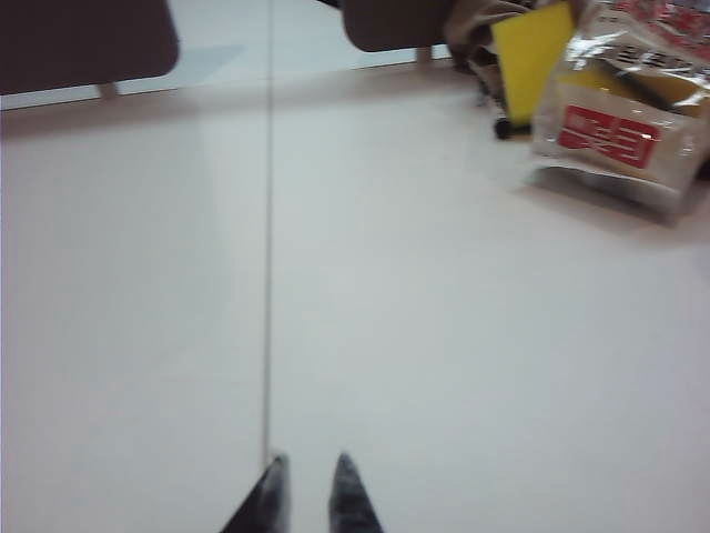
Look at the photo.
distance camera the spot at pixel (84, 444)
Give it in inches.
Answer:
9.3 in
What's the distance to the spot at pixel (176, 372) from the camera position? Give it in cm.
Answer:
26.7 cm
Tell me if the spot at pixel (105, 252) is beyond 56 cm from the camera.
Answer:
Nope
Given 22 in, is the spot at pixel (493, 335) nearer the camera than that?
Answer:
Yep
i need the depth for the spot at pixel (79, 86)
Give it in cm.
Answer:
61.6 cm
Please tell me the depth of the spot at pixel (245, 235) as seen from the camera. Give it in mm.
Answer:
366 mm
